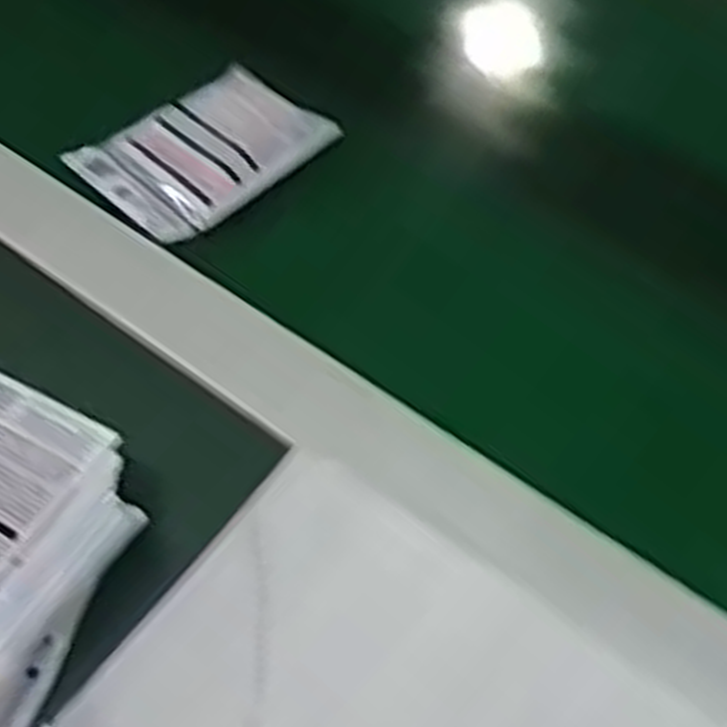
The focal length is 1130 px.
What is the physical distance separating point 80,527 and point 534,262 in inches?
14.13

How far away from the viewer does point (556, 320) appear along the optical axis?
0.75 meters

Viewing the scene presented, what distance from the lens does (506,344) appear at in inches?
29.37

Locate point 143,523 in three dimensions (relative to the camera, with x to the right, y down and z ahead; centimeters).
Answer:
(-9.6, 6.9, 50.8)

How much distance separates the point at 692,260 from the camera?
0.75 metres

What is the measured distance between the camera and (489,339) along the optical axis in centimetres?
74.4

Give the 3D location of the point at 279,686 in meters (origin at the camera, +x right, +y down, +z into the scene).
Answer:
(-0.034, 0.130, 0.477)

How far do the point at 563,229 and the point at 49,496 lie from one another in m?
0.38

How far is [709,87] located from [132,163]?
1.199 ft

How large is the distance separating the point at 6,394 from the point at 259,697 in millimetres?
188

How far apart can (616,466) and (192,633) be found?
390 mm

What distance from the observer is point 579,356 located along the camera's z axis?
0.76 m

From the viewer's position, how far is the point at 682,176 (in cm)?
72.6

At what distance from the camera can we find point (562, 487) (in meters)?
0.79

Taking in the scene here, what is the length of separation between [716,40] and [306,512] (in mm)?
409

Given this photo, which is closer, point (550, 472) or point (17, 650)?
point (17, 650)

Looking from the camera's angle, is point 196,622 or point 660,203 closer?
point 196,622

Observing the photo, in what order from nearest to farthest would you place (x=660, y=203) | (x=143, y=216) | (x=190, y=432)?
(x=190, y=432) → (x=143, y=216) → (x=660, y=203)

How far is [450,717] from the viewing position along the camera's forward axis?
0.47 m

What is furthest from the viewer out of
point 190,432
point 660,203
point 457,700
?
point 660,203

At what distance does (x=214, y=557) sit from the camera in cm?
50.0

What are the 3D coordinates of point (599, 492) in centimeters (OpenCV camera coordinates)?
(16.3, 8.7, 78.8)

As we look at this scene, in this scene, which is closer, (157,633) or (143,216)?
(157,633)
